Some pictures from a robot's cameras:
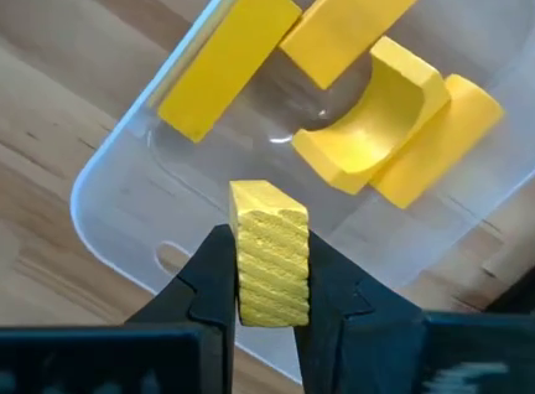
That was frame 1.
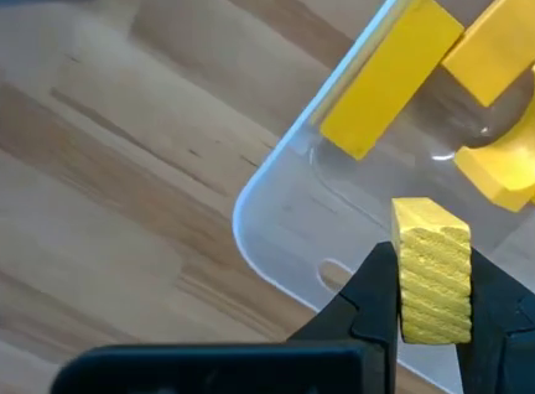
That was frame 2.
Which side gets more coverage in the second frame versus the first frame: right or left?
Left.
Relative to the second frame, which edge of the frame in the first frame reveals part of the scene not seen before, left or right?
Right.
